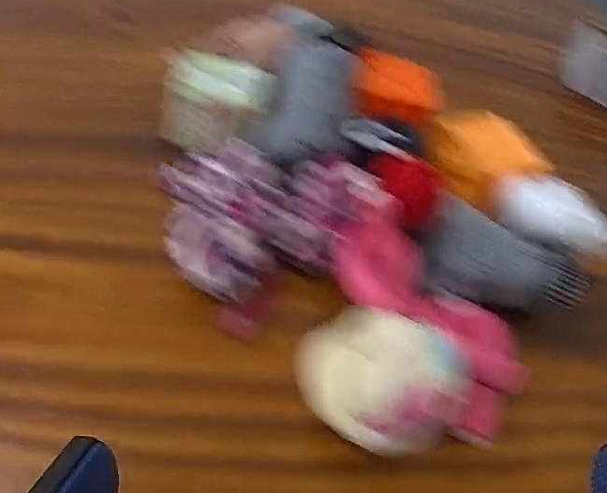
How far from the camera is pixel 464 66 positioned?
52.6 cm

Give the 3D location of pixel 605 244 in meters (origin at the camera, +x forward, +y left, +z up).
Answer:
(0.327, -0.189, 0.003)

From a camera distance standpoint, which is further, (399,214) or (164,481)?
(399,214)

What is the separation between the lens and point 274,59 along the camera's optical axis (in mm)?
381

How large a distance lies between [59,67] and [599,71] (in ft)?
1.700

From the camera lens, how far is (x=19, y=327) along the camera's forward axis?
270mm

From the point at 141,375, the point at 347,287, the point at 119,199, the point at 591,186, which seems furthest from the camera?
the point at 591,186

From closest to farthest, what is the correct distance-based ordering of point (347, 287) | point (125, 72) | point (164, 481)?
point (164, 481), point (347, 287), point (125, 72)

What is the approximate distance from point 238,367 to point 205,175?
104mm

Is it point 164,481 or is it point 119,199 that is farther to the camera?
point 119,199

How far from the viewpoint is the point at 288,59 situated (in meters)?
0.358

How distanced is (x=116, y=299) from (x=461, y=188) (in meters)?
0.224

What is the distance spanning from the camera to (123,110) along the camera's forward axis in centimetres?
38.7

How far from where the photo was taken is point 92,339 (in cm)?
27.5

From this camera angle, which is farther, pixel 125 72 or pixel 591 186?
pixel 591 186

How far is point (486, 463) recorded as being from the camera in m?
0.274

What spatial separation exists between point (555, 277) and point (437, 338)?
9.7cm

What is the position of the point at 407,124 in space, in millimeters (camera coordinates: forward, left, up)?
(369, -67, 80)

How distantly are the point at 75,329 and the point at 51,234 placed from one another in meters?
0.065

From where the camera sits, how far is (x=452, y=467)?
10.62 inches

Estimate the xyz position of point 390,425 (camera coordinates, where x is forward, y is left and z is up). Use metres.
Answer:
(0.244, -0.038, -0.079)

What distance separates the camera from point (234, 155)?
31.5cm

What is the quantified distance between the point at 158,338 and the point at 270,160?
0.421 feet
